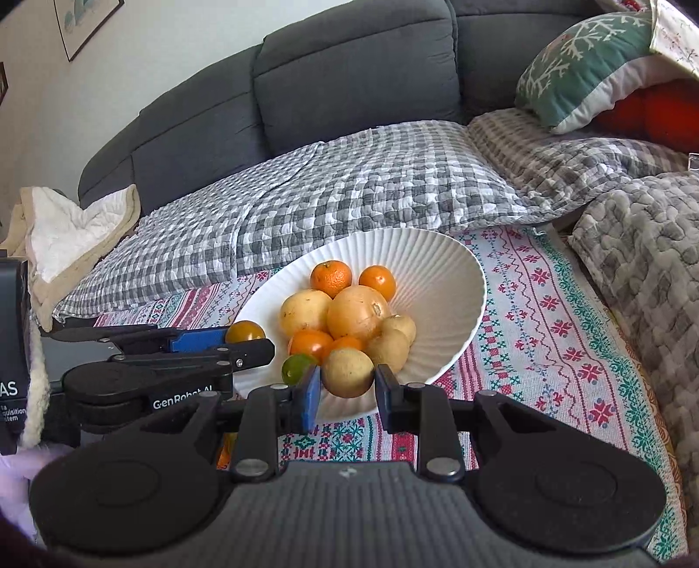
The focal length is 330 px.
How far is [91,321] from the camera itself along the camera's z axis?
566 mm

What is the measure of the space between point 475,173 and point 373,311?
0.248 metres

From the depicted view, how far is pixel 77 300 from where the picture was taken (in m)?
0.636

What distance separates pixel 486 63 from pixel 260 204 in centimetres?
63.6

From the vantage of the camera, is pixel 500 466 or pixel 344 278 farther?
pixel 344 278

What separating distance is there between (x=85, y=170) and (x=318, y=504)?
71.69 inches

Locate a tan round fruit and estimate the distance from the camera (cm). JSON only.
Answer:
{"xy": [348, 371], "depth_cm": 13.7}

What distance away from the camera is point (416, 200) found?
34.2 centimetres

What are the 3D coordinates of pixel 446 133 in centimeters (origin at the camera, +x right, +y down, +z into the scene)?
(20.3, -33.3, 58.1)

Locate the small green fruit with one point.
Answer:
(297, 367)

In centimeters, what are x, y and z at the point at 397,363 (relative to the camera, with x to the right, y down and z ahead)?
(3.0, 4.0, 19.1)

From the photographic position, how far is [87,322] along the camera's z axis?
574 mm

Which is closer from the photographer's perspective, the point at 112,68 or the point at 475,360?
the point at 475,360

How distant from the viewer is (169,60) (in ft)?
2.988

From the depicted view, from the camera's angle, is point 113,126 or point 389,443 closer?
point 389,443

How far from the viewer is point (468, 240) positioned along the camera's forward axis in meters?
0.322

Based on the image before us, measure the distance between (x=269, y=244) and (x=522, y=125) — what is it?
0.495 m

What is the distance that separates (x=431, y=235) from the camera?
0.932 feet

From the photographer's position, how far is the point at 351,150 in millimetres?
634
